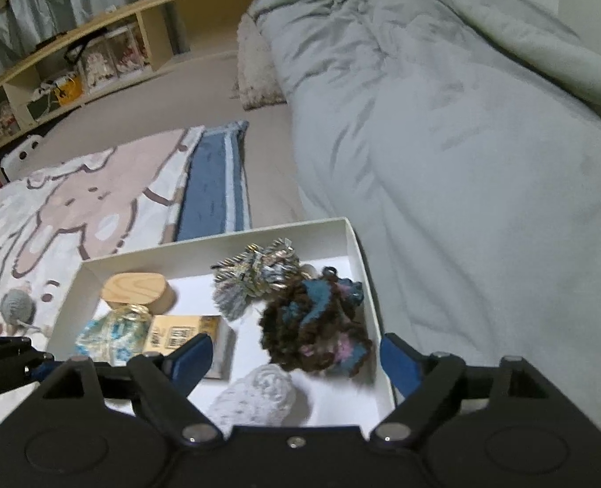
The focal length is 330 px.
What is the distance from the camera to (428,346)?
186mm

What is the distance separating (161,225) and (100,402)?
392 millimetres

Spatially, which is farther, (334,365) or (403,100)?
(403,100)

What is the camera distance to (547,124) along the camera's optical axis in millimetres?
229

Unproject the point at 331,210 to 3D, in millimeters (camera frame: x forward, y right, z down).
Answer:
(376, 36, -39)

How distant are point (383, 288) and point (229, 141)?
0.419 m

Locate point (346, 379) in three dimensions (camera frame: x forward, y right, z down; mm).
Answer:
(251, 38, 110)

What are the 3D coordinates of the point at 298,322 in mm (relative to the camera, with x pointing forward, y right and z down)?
(238, -2, 57)

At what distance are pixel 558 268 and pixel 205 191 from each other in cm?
44.1

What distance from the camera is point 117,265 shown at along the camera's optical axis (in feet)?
1.115

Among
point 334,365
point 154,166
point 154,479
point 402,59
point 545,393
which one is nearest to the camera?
point 154,479

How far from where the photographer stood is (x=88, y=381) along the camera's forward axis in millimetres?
65

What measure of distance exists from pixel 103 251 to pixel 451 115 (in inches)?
18.25

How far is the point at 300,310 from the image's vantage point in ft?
0.790

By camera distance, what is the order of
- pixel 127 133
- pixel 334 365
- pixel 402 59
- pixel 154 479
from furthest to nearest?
pixel 127 133 → pixel 402 59 → pixel 334 365 → pixel 154 479

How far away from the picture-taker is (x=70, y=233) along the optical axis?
0.454 metres

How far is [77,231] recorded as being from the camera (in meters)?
0.456

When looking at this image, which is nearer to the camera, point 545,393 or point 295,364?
point 545,393

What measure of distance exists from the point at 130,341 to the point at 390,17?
63.0cm

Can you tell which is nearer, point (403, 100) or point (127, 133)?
point (403, 100)

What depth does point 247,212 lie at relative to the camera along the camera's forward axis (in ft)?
1.465

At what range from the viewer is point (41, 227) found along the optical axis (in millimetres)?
482

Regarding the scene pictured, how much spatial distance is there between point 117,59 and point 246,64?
2.334 ft
